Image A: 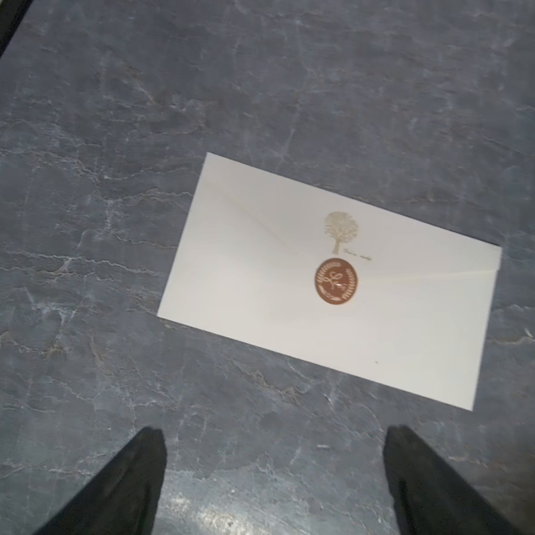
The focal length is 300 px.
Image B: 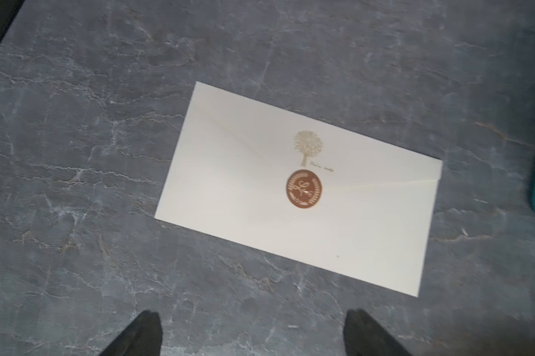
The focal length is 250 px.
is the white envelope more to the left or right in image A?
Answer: right
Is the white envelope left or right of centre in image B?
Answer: right
